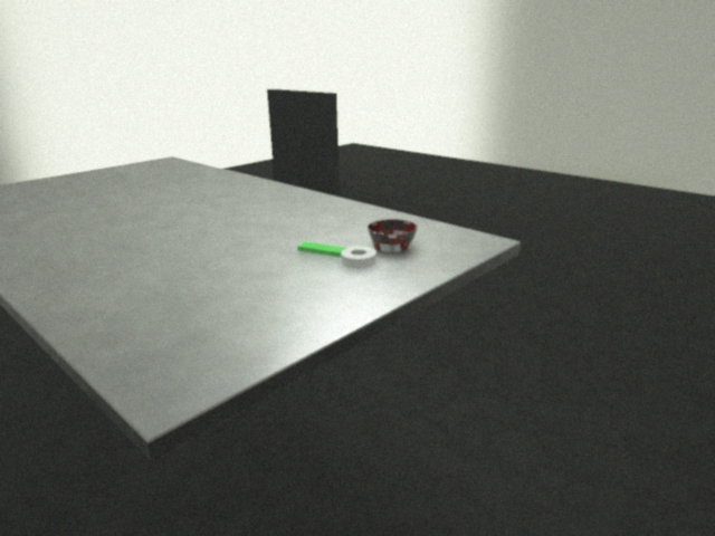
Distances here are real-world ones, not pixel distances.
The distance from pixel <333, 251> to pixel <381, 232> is 13.5 cm.
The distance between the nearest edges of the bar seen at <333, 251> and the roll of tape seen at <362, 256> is 1.1 cm.
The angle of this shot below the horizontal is 23°.
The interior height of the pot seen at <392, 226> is 3.9 cm.
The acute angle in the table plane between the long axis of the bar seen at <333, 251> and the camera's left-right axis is 25°.
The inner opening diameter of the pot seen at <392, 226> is 9.9 cm.
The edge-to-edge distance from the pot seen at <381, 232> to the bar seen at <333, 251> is 5.5 cm.
